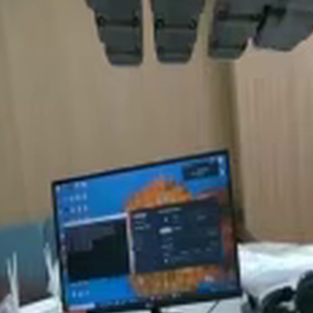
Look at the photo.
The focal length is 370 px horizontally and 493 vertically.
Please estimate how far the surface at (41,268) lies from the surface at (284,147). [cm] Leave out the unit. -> 177.1
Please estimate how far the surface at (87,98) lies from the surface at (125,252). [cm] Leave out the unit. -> 169.6
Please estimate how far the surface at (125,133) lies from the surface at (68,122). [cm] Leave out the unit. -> 40.3
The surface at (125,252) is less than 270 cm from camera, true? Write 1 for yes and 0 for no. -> 1
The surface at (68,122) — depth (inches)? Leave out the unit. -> 104.3
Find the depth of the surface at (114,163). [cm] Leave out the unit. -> 267.3
